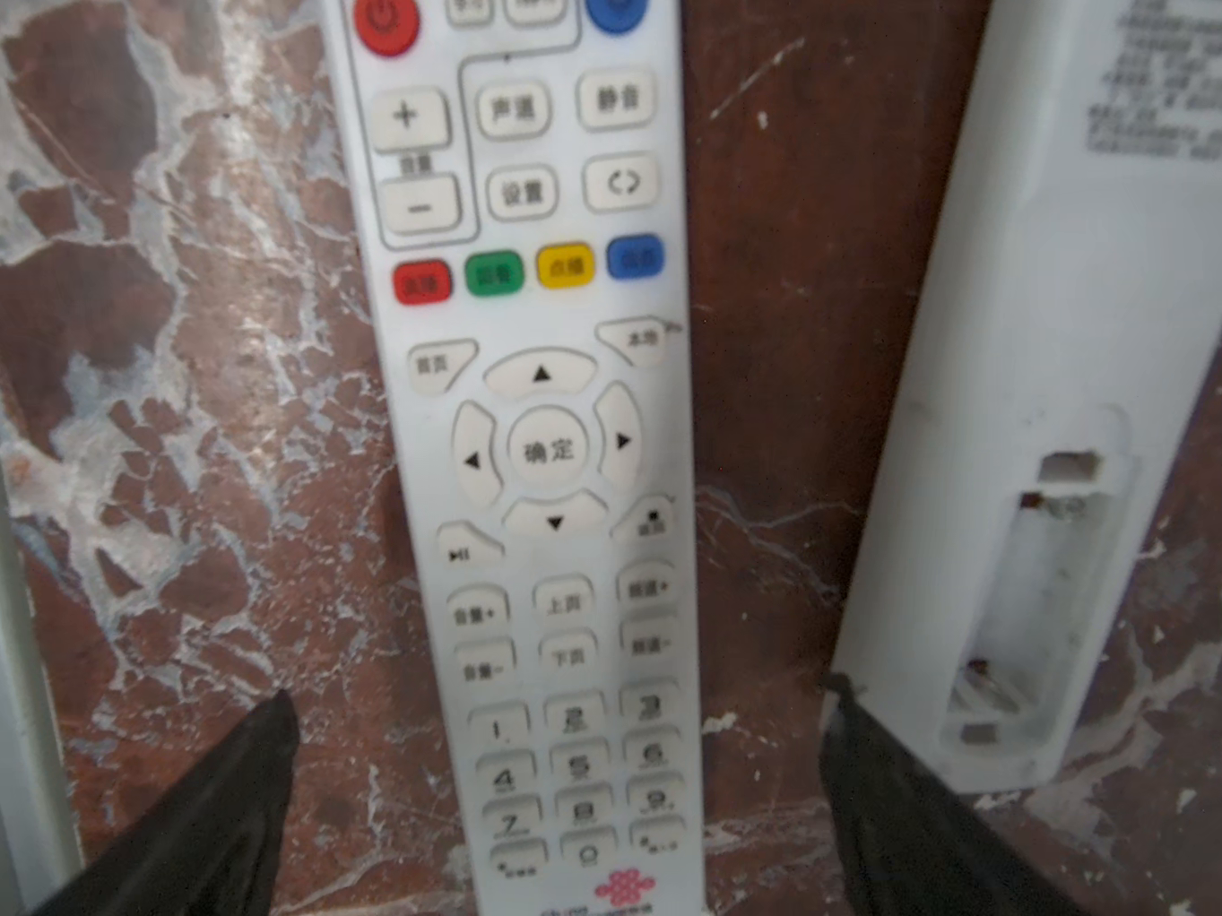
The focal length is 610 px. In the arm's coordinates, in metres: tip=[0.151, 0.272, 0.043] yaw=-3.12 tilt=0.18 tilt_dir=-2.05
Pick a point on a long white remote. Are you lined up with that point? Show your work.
Long white remote: at (503, 3)
Where the gripper would land: (536, 652)
Gap right in the picture ≈ -0.003 m
Gap up in the picture ≈ 0.097 m
Picture right, in the arm's axes = (cos(yaw), sin(yaw)) = (cos(-3.12), sin(-3.12)) = (-1.000, -0.022)
Picture up, in the arm's axes = (-sin(yaw), cos(yaw)) = (0.022, -1.000)
Move = gap right × picture right + gap up × picture up = -0.003 × (-1.000, -0.022) + 0.097 × (0.022, -1.000) = (0.005, -0.097) m
New position = tip + move = (0.151, 0.272) + (0.005, -0.097) = (0.156, 0.175) m
Length of the move = √(0.005² + (-0.097)²) = 0.097 m
Lined up (within 0.02 m)? 0.097 ≥ 0.02, so no
